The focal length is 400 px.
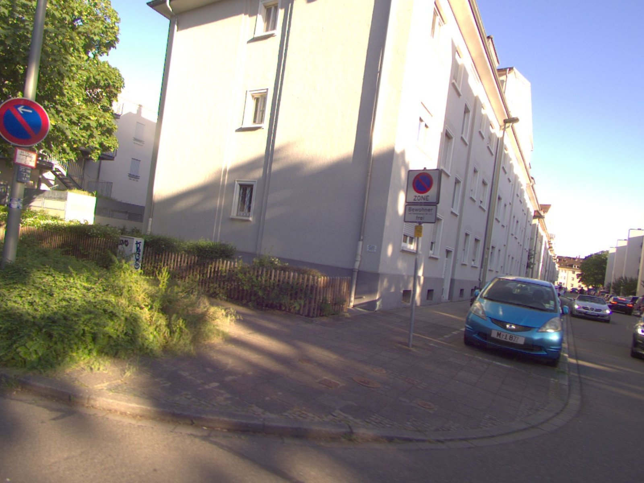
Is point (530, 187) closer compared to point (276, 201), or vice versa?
point (276, 201)

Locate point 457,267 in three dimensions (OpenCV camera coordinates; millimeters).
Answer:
(6205, 1151, 18267)

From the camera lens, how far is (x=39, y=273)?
16.7 feet

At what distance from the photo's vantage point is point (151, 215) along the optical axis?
52.1 ft

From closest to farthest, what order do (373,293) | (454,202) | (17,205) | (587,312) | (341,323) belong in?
(341,323) → (373,293) → (454,202) → (587,312) → (17,205)

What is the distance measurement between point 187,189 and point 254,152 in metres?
3.36

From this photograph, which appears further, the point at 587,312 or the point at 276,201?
the point at 587,312

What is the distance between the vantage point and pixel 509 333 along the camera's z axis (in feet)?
23.5

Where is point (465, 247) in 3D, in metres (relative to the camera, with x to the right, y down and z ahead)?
(7.19, 0.28, 19.97)

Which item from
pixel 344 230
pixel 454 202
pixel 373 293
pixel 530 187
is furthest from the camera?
pixel 530 187

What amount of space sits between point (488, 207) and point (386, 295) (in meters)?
14.6

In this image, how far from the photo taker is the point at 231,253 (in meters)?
9.78

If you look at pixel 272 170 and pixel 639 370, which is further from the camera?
pixel 272 170

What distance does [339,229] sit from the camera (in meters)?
11.5

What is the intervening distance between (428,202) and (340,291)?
2.98m

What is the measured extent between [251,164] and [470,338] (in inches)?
356

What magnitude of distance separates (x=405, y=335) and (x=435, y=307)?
22.6ft

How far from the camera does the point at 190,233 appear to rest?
1482 cm

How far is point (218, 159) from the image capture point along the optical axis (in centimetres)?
1435

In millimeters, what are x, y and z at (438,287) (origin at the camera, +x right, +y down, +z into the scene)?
(4568, 1762, 15648)

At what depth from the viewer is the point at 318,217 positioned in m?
11.9

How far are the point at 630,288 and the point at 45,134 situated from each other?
9940 cm

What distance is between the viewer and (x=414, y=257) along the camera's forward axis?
43.0 ft
